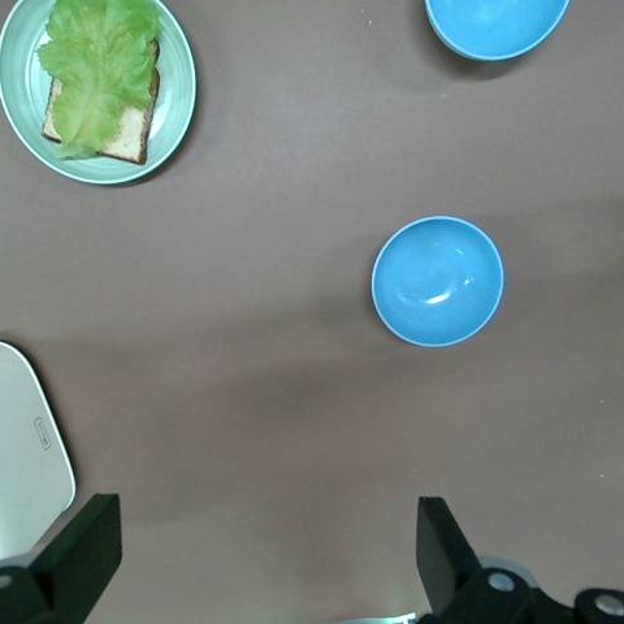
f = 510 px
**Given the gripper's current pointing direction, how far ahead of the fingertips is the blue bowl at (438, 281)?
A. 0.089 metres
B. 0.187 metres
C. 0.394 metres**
C

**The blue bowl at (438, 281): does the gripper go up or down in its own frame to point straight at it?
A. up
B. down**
A

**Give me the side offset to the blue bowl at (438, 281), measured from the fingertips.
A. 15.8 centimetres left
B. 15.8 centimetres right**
B

